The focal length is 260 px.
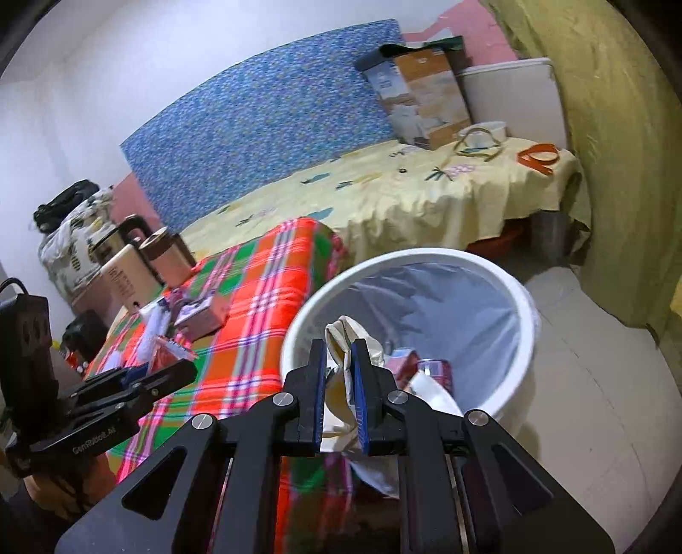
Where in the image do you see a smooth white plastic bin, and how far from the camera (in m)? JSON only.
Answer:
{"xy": [426, 264], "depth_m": 0.305}

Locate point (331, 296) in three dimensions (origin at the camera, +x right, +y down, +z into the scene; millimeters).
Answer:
(-2, 16, 314)

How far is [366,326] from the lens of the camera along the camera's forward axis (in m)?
0.347

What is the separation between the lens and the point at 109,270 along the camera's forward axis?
48.0 cm

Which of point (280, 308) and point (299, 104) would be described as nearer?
point (280, 308)

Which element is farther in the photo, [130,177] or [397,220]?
[130,177]

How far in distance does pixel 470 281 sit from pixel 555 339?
64.5 cm

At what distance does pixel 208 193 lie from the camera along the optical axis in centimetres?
145.3

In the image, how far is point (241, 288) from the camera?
0.408 metres

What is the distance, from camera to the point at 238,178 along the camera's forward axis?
143.4cm

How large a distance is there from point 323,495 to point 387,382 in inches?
7.78

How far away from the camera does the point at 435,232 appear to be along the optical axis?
0.645m

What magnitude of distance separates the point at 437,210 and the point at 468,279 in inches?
16.29

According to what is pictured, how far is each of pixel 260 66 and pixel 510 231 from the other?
1.519 metres

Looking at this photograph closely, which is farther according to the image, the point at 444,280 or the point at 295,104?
the point at 295,104

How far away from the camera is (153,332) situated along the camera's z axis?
0.337 meters

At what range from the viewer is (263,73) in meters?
1.102

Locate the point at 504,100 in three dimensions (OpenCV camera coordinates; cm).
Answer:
(73.0, -77.5, 72.6)
